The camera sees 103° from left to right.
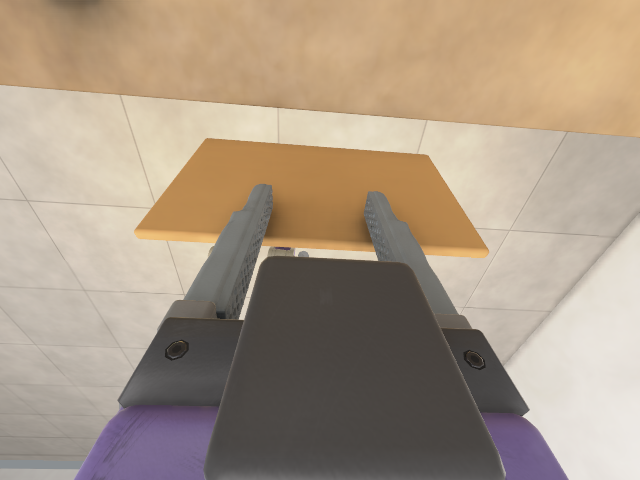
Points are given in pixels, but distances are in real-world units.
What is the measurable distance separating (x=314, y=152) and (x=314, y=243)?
0.118m

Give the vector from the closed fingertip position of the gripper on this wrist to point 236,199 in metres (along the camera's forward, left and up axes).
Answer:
(0.012, 0.058, 0.002)

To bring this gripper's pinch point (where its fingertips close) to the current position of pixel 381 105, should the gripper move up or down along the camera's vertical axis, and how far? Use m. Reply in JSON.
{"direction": "up", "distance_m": 0.101}

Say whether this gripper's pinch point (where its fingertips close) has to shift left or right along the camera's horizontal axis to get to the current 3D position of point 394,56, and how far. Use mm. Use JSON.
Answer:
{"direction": "right", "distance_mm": 65}

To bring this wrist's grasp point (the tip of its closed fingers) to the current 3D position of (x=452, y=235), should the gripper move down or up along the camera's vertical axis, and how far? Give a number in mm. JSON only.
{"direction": "down", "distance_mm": 23}

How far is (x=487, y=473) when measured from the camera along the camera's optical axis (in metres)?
0.026

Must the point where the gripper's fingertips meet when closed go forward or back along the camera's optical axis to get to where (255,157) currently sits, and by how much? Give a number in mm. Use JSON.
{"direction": "forward", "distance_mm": 56}

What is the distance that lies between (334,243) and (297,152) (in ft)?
0.390

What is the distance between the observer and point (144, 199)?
1.219 m

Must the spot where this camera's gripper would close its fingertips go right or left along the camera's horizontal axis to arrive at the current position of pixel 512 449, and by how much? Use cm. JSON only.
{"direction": "right", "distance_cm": 3.4}

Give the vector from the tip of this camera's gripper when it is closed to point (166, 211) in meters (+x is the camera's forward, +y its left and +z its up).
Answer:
(-0.003, 0.098, -0.008)

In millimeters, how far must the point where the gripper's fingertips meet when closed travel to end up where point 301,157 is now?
81

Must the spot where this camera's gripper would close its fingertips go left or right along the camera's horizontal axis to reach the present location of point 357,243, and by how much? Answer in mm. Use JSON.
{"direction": "right", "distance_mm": 23}

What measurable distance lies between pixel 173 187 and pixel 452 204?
0.206 meters

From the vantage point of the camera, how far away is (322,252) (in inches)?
55.45

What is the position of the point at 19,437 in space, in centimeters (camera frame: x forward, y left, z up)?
(283.9, 334.7, -220.0)

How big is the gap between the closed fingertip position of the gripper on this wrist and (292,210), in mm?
21

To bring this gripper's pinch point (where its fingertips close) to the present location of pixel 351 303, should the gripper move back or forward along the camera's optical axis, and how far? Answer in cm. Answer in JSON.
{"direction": "back", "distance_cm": 12.5}

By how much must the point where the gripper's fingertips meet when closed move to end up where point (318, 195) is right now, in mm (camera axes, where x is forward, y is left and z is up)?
(23, 1, 7)

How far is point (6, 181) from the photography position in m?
1.162
